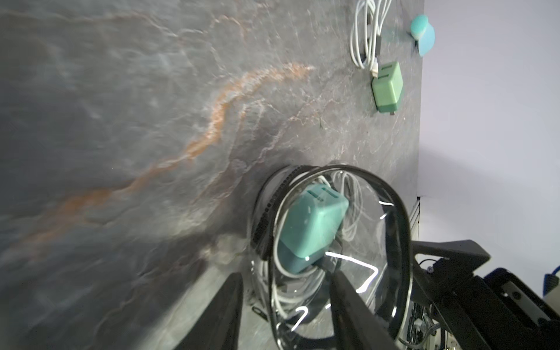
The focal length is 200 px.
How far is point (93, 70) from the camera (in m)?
0.07
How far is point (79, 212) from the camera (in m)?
0.07
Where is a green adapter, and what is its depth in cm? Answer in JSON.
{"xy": [388, 83], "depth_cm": 24.1}
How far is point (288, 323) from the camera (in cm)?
9.8
